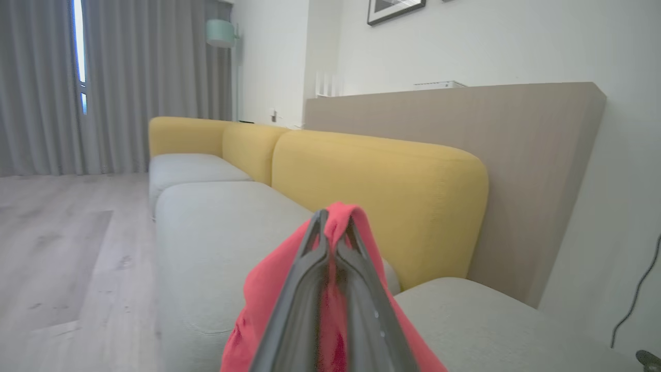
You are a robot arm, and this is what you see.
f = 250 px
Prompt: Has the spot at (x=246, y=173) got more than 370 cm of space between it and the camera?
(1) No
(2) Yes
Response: (1) No

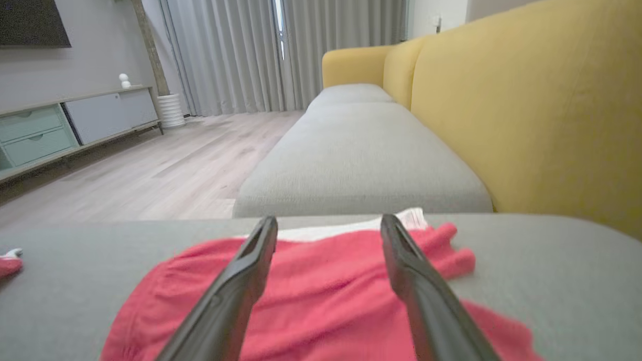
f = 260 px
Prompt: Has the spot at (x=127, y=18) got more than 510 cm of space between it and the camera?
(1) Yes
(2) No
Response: (2) No

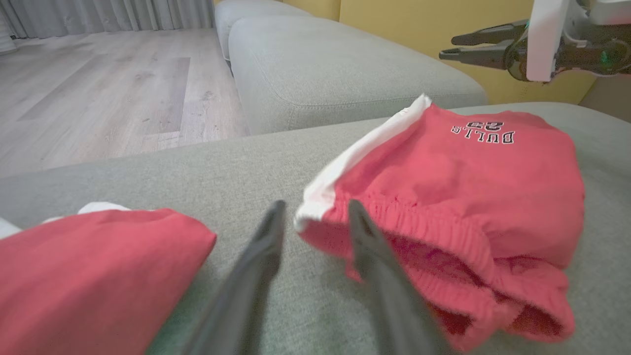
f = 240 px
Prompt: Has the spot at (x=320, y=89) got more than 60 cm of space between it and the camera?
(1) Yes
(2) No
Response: (2) No

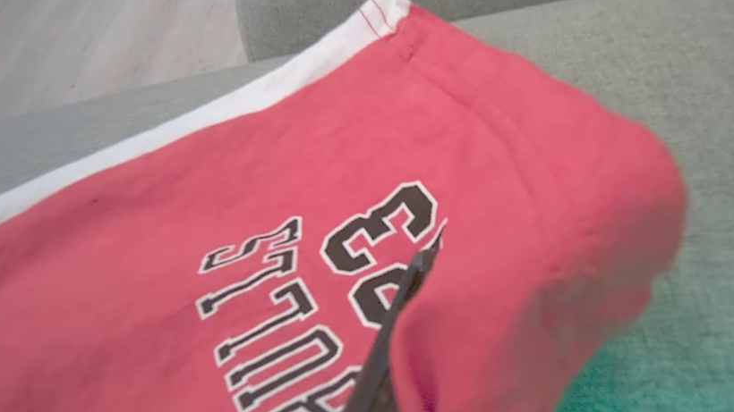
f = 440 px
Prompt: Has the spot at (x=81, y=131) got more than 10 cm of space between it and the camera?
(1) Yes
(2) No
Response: (1) Yes

